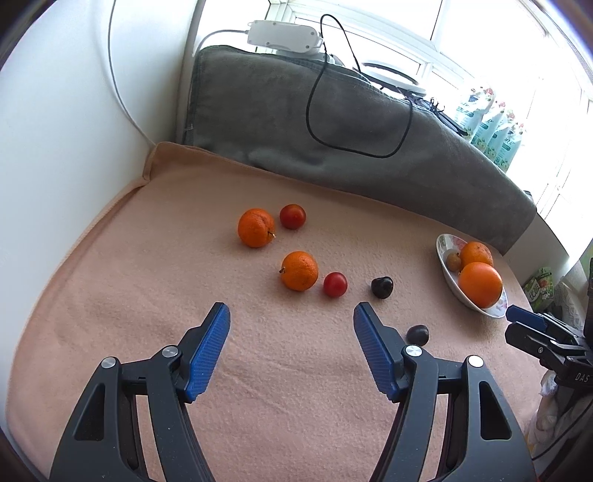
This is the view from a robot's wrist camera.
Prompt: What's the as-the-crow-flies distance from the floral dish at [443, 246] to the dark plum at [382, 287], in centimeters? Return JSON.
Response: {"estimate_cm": 18.3}

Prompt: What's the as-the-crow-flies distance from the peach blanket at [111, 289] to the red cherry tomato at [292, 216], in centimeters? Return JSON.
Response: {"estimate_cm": 20.9}

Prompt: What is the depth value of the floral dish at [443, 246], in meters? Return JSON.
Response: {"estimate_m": 0.314}

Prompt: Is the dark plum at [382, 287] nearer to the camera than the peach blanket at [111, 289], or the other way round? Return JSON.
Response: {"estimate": "peach blanket"}

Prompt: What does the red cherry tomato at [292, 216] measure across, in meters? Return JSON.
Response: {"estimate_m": 0.032}

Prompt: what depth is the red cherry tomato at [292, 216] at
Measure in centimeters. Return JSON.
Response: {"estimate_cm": 26.5}

